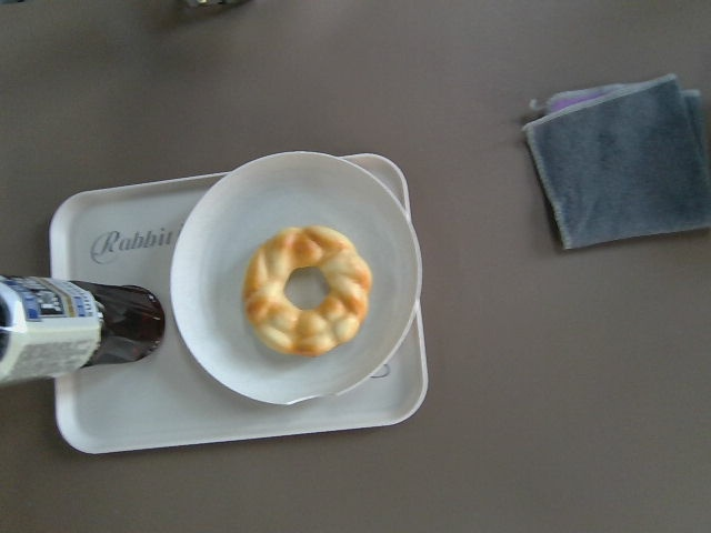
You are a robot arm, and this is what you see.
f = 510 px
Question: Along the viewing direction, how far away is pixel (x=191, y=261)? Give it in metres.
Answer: Pixel (x=191, y=261) sits about 0.419 metres away.

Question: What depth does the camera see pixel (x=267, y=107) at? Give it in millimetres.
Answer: Close to 444 millimetres.

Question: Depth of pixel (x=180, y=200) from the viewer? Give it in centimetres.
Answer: Depth: 44.0 centimetres.

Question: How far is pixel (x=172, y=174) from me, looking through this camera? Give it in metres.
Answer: 0.446 metres, roughly.

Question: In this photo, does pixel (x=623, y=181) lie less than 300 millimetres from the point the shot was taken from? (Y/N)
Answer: N

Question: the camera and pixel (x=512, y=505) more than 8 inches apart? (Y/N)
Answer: Y

